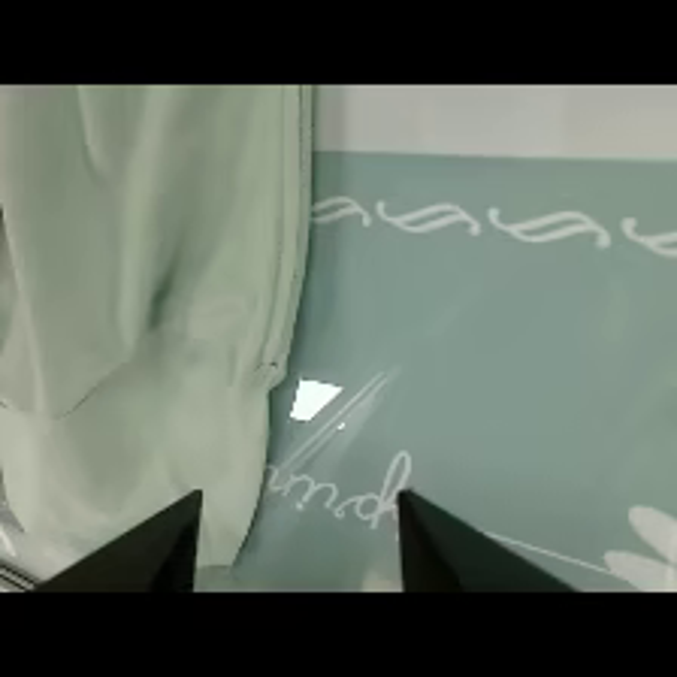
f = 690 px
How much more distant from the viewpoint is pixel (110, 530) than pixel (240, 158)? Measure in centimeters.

13.3 centimetres

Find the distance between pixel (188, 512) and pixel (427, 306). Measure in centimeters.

11.4 centimetres

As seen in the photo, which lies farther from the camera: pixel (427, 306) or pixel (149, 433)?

Pixel (149, 433)

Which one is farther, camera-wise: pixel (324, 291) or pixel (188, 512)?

Pixel (324, 291)

